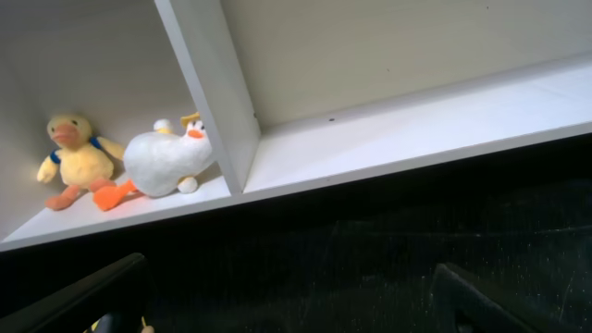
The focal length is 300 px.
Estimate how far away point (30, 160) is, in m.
0.409
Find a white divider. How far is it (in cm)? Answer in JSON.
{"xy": [194, 19], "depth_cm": 29.2}
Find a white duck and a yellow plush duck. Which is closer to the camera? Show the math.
White duck: pixel (167, 157), depth ≈ 33.5 cm
Yellow plush duck: pixel (80, 160), depth ≈ 41.3 cm
Compare the depths: 33.5 < 41.3
Answer: white duck
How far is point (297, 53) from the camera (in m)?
0.430
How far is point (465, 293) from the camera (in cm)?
8.2
